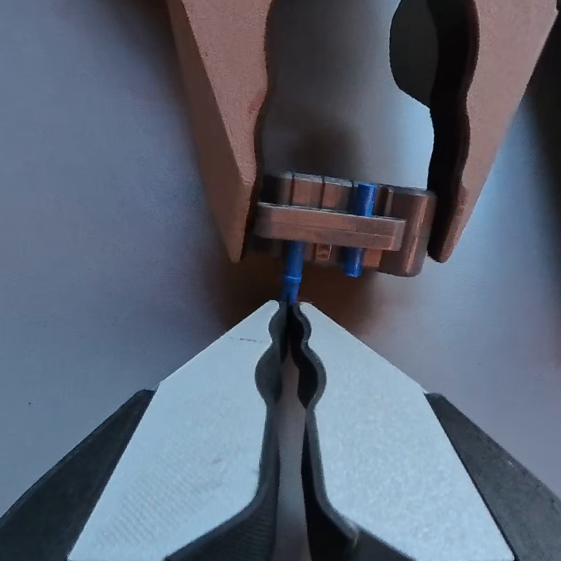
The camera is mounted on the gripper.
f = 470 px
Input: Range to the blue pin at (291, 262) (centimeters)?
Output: Approximately 13 centimeters.
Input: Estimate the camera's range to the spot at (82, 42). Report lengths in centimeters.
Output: Approximately 19 centimeters.
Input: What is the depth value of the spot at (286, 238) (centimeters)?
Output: Approximately 12 centimeters.
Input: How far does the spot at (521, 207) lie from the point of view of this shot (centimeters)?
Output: Approximately 17 centimeters.
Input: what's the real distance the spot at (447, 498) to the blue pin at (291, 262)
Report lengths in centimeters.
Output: Approximately 8 centimeters.
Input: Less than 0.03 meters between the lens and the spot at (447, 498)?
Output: No.
